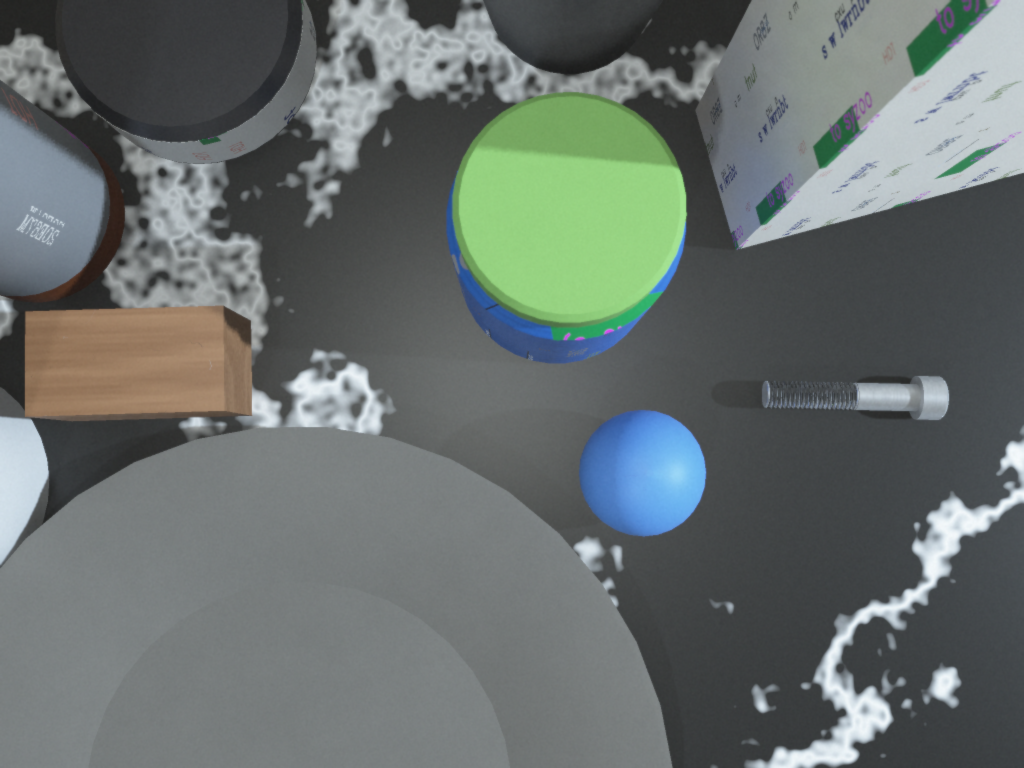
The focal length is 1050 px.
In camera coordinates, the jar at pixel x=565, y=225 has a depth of 28.9 cm.
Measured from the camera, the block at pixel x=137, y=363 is 34.7 cm away.
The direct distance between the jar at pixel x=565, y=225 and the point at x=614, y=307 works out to 2.6 cm.
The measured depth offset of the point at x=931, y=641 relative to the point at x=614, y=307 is 8.8 cm.
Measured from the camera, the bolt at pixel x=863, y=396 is 37.0 cm away.
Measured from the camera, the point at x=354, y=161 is 39.0 cm away.
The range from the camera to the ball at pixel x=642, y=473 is 33.8 cm.
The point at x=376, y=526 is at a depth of 36.9 cm.
